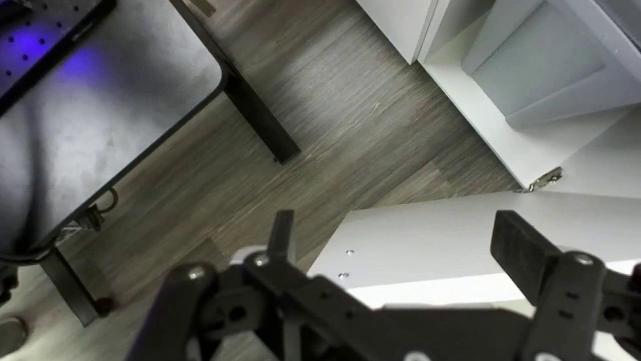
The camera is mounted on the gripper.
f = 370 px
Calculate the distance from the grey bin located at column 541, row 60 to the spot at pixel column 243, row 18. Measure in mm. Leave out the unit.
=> 895
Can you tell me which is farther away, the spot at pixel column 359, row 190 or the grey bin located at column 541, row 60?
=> spot at pixel column 359, row 190
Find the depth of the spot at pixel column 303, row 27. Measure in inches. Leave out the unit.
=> 46.3
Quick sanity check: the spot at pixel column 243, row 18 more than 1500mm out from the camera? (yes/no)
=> No
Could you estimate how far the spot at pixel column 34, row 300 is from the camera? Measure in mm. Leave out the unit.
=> 1303
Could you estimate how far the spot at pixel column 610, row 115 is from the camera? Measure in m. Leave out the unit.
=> 0.968
